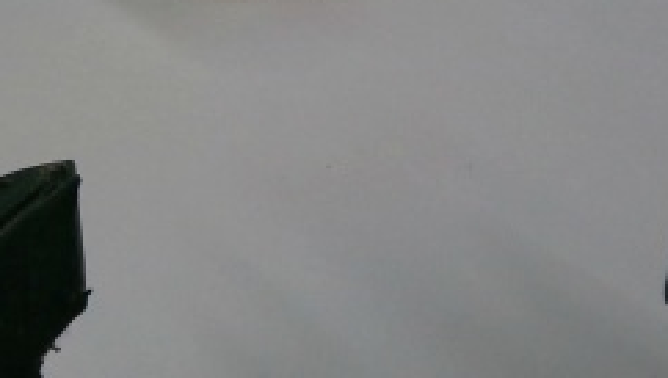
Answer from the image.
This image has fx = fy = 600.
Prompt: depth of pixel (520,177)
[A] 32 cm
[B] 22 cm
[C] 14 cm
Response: B

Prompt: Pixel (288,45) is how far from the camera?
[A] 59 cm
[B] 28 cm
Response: B

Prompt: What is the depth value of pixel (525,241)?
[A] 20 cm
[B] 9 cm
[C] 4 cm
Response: A

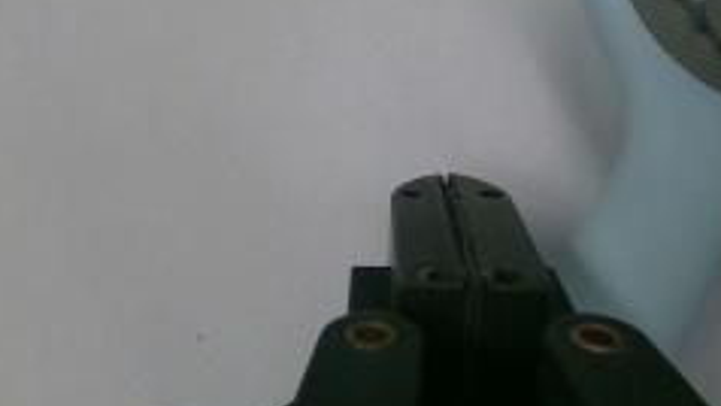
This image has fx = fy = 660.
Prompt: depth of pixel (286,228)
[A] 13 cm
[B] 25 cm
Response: A

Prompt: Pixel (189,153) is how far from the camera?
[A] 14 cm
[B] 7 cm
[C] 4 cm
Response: A

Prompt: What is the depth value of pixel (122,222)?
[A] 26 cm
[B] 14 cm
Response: B

